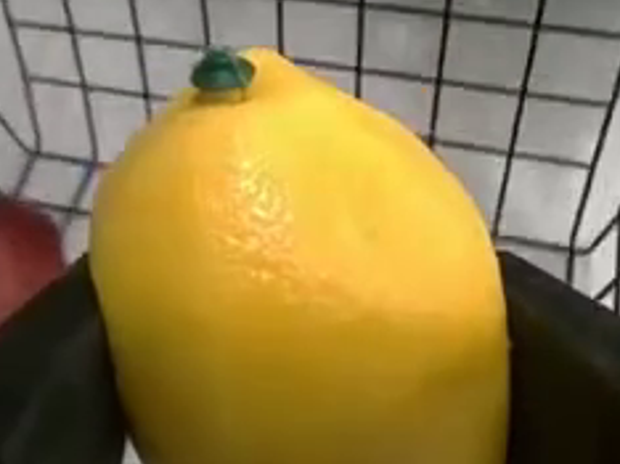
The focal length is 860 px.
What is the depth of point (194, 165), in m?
0.083
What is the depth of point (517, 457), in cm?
9.1
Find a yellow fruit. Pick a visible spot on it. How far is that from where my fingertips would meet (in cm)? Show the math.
Where the fingertips would meet: at (301, 293), depth ≈ 10.9 cm
Yellow fruit: at (300, 287), depth ≈ 7.7 cm
Ahead = object depth - fingertip depth = 7.7 - 10.9 = -3.2 cm
Right of the fingertips ≈ -0.3 cm
Down from the fingertips ≈ -0.6 cm
Distance = √(ahead² + right² + down²) = √((-3.2)² + (-0.3)² + (-0.6)²) = 3.3 cm
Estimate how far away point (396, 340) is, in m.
0.078
